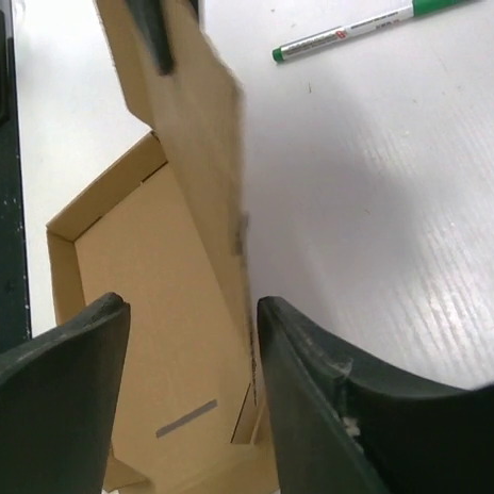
Prompt: Left or right: which direction should I push the green-and-white marker pen near column 379, row 21 to close its gap with the photo's centre line?
Response: Left.

Prompt: If the paper box near column 152, row 234 were pushed to the right in the image, would it end up nearer the photo's centre?
Response: Yes.

